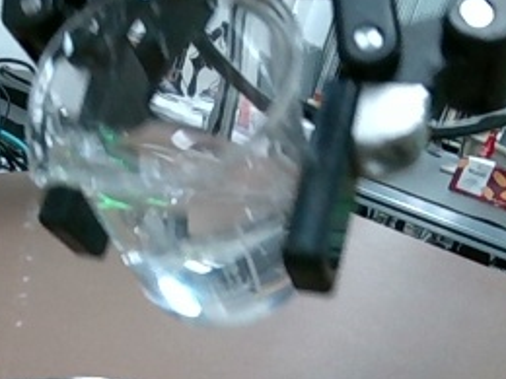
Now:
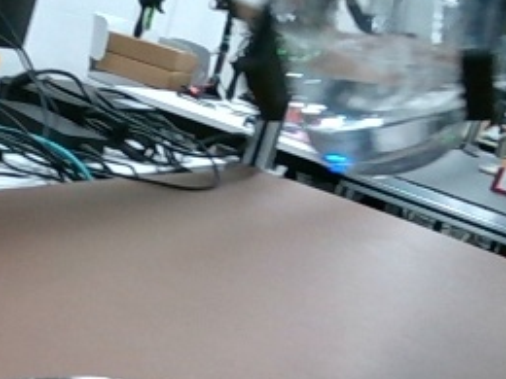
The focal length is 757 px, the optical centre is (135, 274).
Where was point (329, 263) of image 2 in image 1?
hidden
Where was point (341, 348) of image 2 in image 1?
[281, 340]
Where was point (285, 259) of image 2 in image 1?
hidden
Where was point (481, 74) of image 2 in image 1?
moved
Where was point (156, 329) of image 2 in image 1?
[92, 318]
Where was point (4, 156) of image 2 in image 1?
out of view
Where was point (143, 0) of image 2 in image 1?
out of view
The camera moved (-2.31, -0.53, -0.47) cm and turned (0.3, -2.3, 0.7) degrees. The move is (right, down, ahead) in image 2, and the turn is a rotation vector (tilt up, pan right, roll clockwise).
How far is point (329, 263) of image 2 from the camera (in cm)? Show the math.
In image 1: hidden, so can't triangulate
Depth by eye ≈ 84.3 cm
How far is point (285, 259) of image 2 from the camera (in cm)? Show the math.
In image 1: hidden, so can't triangulate
Depth by eye ≈ 80.3 cm
